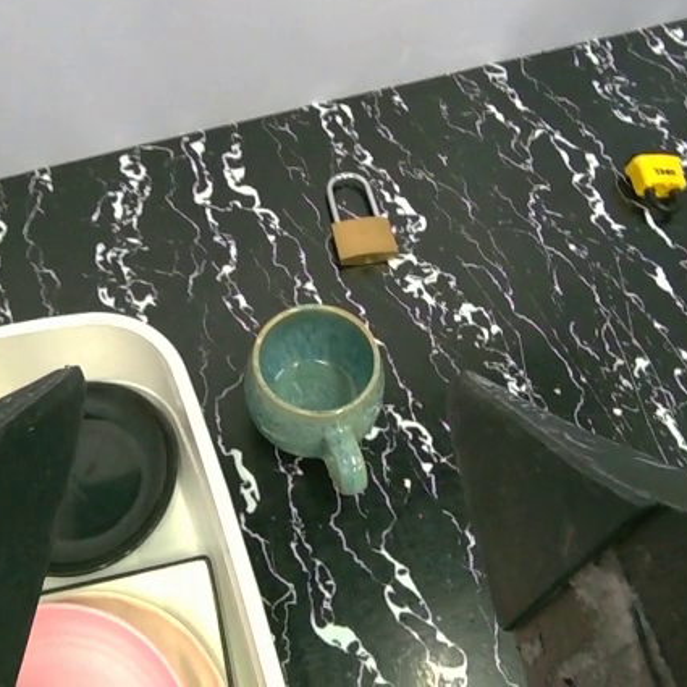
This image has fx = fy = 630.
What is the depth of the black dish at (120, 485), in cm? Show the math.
Actual span: about 13.1 cm
Edges: (101, 567), (139, 394)
Apparent span = sqrt((139 - 101)^2 + (567 - 394)^2) = 177 px
Depth = focal length * actual span / apparent span = 630 * 13.1 / 177 = 46.6 cm
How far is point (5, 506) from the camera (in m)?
0.106
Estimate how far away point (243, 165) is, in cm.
68.5
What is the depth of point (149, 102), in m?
0.663
